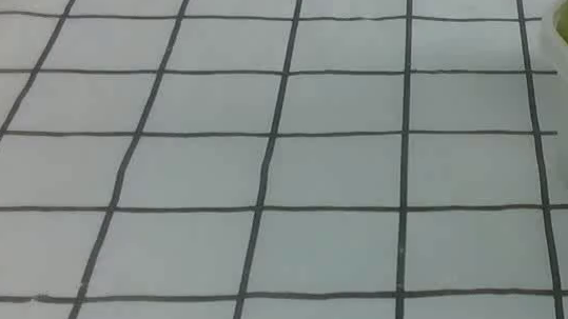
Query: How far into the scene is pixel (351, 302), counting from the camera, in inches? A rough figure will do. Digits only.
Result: 13
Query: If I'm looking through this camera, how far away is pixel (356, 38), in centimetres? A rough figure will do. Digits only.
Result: 47
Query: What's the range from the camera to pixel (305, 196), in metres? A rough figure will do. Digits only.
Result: 0.38
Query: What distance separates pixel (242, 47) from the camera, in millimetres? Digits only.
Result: 469
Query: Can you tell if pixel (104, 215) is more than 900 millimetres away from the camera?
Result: no
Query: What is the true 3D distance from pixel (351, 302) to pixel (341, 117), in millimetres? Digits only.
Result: 110
